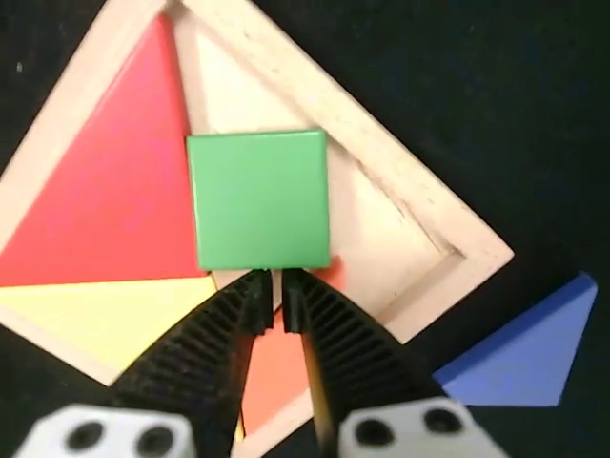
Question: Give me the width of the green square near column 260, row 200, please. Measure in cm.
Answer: 4 centimetres.

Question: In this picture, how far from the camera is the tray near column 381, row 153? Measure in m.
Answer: 0.11 metres.

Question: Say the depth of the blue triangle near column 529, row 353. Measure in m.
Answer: 0.13 metres.

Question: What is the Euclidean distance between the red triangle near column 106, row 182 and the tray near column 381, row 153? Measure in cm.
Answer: 7 centimetres.

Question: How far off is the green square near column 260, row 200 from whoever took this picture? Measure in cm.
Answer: 11 centimetres.

